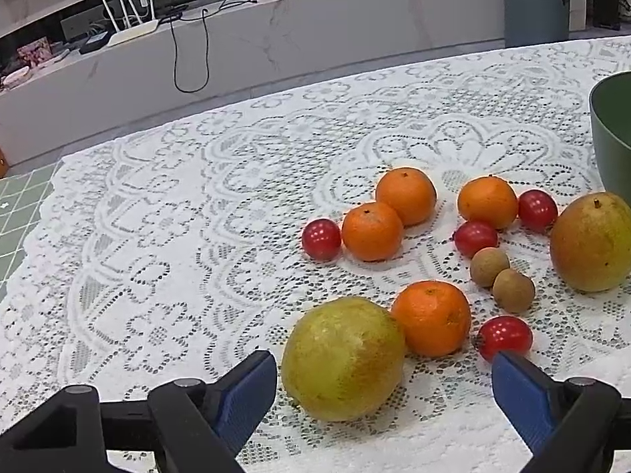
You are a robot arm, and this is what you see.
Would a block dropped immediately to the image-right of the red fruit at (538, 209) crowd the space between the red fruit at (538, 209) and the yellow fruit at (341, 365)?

No.

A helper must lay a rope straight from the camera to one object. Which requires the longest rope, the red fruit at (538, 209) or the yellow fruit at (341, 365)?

The red fruit.

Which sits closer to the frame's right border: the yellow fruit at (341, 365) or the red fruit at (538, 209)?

The red fruit.

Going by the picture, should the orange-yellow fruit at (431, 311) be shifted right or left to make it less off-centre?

Left.

